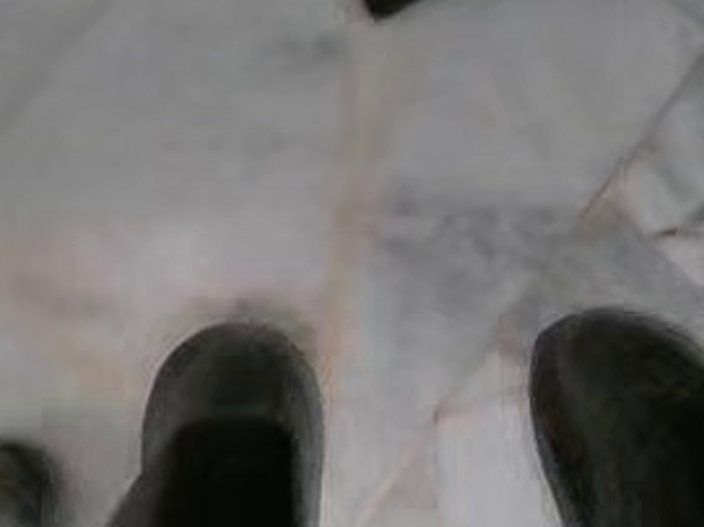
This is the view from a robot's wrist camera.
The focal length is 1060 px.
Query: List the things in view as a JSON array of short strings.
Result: ["pale marbled surface", "dark rounded shape at the bottom, left of center", "dark rounded shape at the bottom right", "small dark shape in the bottom left corner", "small dark object at the top edge"]
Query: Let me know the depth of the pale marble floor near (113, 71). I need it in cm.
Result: 62.4
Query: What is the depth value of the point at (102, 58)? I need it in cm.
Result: 62.7
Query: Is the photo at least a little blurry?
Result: Yes, it is blurry.
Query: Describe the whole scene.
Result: The photo shows a pale grey and white marbled surface with tan veins and thin lines running across it. Two dark, rounded shapes, probably gripper fingers, reach in from the bottom edge, and another dark shape shows in the bottom left corner. A small piece of something dark is just visible at the top edge.
